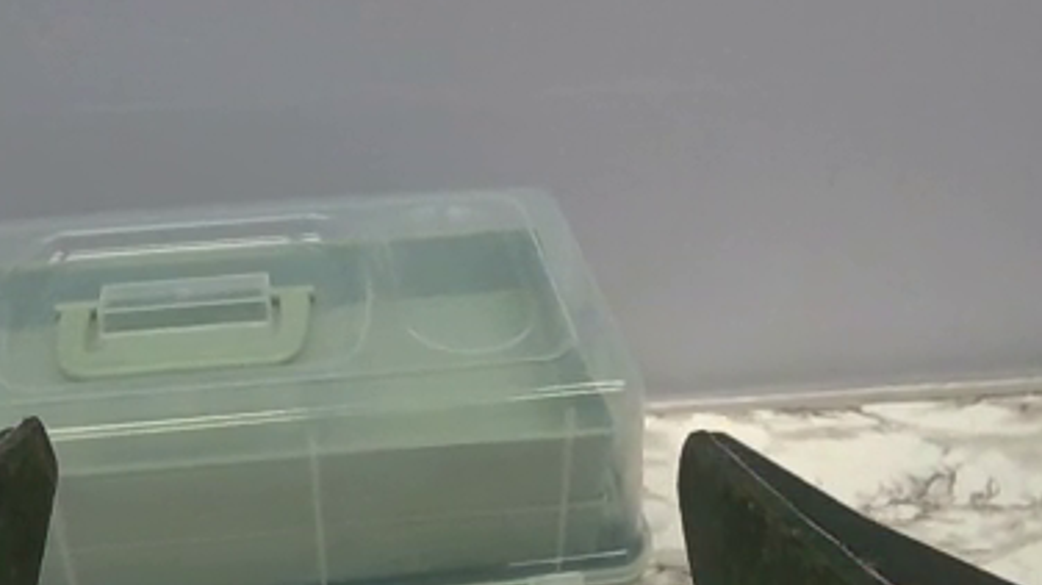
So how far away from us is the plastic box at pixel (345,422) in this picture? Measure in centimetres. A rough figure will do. I'd estimate 46 cm.
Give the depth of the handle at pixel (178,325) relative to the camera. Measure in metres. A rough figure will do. Roughly 0.51 m from the viewpoint.
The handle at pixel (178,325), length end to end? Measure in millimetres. 115 mm or so.
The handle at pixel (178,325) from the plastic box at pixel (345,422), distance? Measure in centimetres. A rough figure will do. Close to 10 cm.
